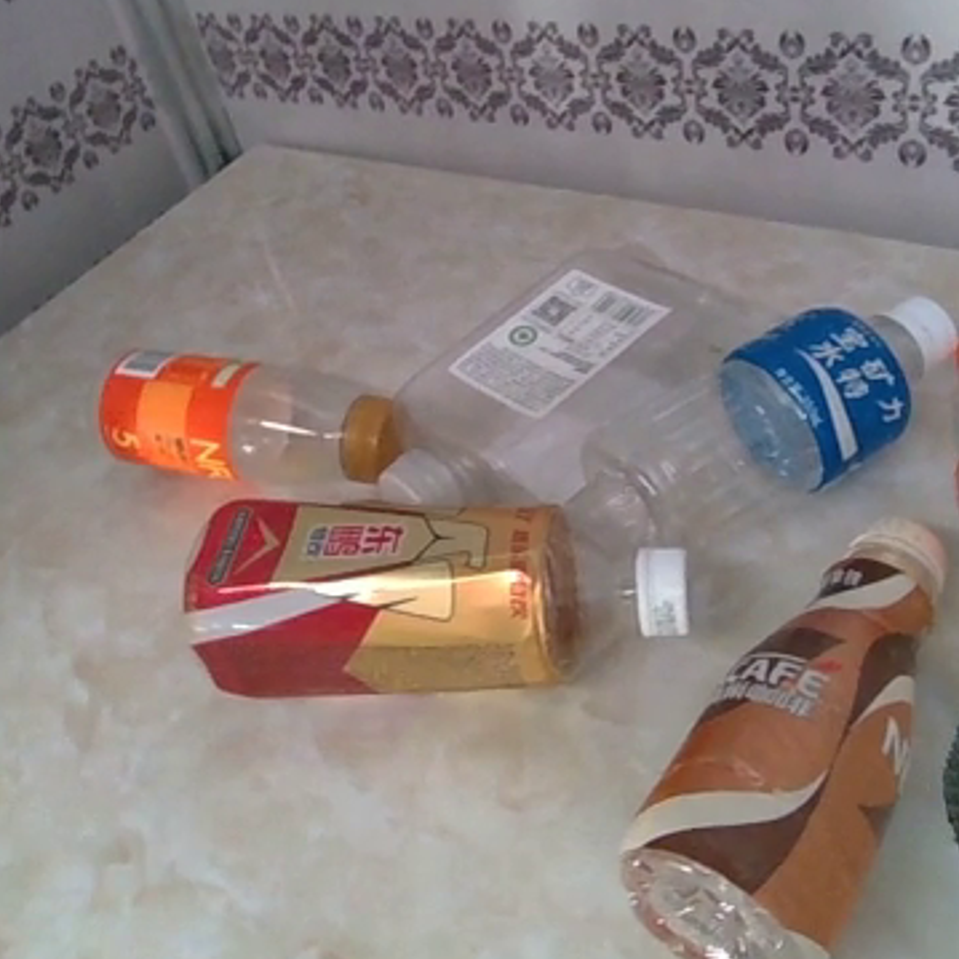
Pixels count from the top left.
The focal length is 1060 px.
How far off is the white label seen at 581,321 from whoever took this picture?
0.471 m or so.
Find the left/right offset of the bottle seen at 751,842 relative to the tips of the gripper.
My estimate is 0.081 m right.
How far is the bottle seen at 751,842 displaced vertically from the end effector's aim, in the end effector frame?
Shift 0.159 m down to line up.
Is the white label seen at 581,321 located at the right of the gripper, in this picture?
Yes
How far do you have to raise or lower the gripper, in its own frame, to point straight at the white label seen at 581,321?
Go 0.122 m down.
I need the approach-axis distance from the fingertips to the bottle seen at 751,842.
0.117 m forward.
